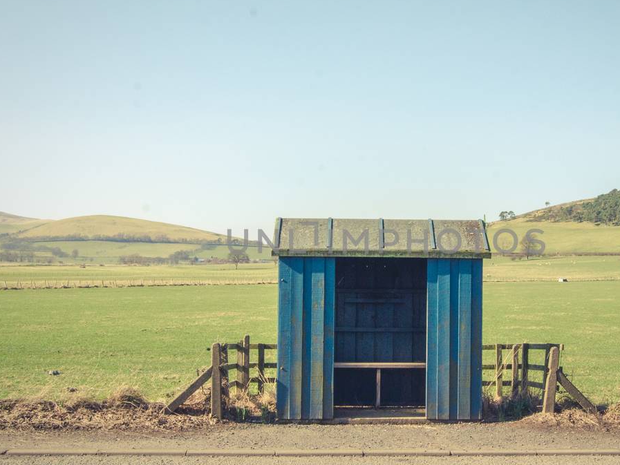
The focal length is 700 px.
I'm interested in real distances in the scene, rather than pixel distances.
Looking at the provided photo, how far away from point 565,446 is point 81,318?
37.0 metres

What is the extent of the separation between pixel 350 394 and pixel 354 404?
8.3 inches

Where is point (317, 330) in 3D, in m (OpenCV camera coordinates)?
(0.14, 1.62, 11.64)

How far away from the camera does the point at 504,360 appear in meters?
20.4

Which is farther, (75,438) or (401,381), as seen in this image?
(401,381)

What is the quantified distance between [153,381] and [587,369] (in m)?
12.7

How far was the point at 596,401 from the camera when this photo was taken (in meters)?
14.9

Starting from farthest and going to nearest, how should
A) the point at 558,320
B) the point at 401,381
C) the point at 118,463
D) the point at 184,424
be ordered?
1. the point at 558,320
2. the point at 401,381
3. the point at 184,424
4. the point at 118,463

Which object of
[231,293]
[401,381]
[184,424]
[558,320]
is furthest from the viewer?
[231,293]

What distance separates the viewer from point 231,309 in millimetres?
50305

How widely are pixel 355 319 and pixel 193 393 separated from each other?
3.69 meters

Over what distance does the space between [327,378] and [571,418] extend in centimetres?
401

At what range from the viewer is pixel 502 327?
36246 millimetres

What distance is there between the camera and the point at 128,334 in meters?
33.6

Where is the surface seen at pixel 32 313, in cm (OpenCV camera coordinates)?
(-1706, 504, 4564)

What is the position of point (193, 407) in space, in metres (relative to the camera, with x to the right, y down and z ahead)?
(-1.89, 2.89, 11.83)

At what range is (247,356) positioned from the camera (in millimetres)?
12984

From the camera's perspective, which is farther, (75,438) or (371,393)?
(371,393)

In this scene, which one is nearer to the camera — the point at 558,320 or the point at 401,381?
the point at 401,381

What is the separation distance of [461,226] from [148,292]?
2458 inches

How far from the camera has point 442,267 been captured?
38.1 ft

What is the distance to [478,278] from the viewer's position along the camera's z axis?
1176 cm

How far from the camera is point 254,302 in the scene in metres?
58.4
